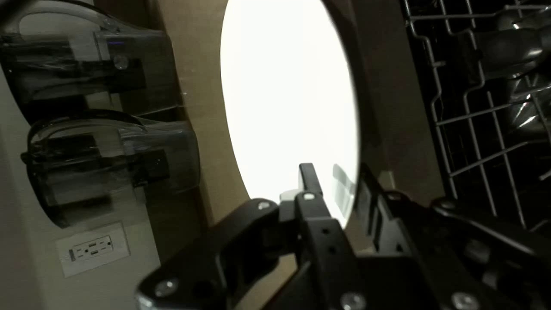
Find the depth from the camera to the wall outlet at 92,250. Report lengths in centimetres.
The depth is 65.8 centimetres.

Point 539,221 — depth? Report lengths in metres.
That's 0.394 metres.

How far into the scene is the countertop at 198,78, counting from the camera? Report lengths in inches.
It's 19.2 inches away.

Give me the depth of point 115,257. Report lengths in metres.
0.674 metres, roughly.

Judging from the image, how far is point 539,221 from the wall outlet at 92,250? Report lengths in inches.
30.2 inches

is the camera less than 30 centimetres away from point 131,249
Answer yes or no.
No

